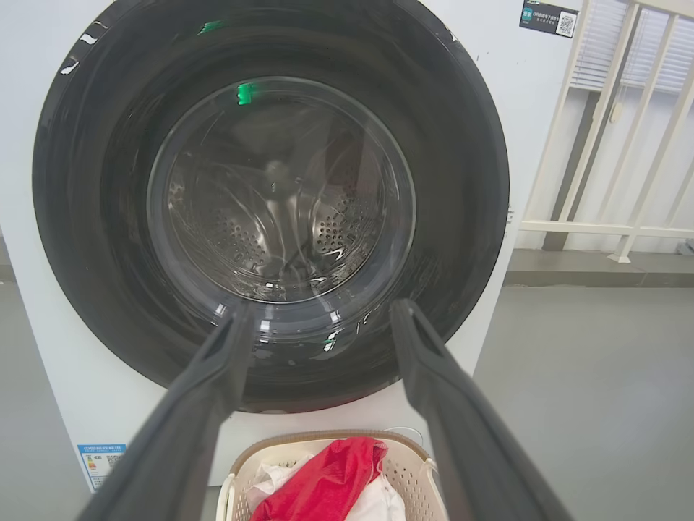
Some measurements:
> quick check: point (447, 175) or point (589, 161) closer to cam? Tell me briefly.
Of point (447, 175) and point (589, 161), nearest the camera position is point (447, 175).
> quick check: point (532, 286) or point (266, 128) closer to cam? Tell me briefly.
Of point (532, 286) and point (266, 128), nearest the camera position is point (266, 128).
> quick check: point (622, 265) or point (404, 211) closer to cam? Tell me briefly.
Of point (622, 265) and point (404, 211), nearest the camera position is point (404, 211).
> Let me know whether point (135, 323) is farther from the camera than 0.3 m. Answer yes or no.
Yes.
> Point (447, 175) from point (135, 323), distance? A rough figure will do. Tell me briefly.
The vector from point (447, 175) to point (135, 323) has a length of 0.40 m.
